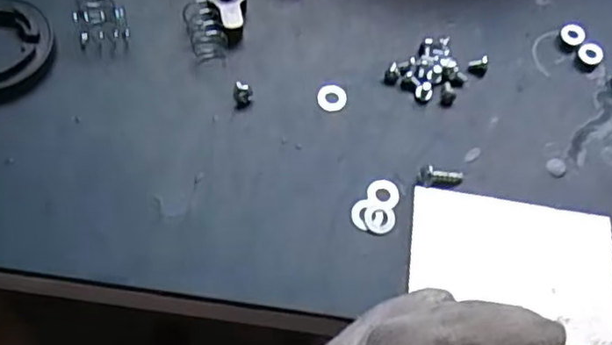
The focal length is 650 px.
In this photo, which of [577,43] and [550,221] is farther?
[577,43]

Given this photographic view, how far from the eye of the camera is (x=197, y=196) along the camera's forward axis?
248mm

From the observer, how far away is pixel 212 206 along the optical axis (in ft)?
0.81

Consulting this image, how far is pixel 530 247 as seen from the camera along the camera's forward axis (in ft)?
0.80

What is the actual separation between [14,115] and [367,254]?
5.92 inches

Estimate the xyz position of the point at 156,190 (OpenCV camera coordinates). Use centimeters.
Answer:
(-5.7, 0.7, 24.7)

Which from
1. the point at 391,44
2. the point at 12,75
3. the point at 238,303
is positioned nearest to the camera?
the point at 238,303

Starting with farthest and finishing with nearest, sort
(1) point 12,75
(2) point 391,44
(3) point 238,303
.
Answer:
(2) point 391,44
(1) point 12,75
(3) point 238,303

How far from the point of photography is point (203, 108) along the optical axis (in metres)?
0.27

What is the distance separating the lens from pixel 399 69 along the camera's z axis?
0.901 feet

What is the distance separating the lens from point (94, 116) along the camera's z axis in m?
0.26

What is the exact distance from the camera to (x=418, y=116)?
271 millimetres

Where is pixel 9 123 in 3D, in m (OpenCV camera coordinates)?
(-0.118, -0.020, 0.255)

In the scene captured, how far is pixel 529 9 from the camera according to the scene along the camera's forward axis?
0.989ft

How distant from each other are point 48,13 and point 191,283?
5.28 inches

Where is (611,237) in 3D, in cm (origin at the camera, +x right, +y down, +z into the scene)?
(11.4, 2.4, 24.6)

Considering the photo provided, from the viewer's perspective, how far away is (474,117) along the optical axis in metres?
0.27

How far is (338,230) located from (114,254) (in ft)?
0.27

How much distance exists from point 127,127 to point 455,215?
0.13 meters

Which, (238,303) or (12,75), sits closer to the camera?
(238,303)

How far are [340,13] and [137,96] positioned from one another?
9.8 centimetres

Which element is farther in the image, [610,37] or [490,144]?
[610,37]

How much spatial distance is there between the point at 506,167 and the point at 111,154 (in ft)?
0.51
